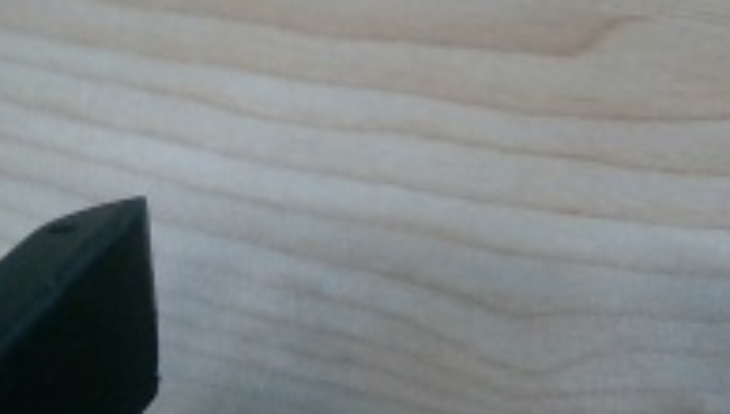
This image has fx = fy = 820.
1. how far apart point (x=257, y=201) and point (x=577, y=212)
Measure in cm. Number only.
5.1
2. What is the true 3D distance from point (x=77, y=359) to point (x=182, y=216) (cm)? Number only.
5.5
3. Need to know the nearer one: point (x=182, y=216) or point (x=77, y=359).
point (x=77, y=359)
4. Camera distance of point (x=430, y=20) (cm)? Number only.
15.4
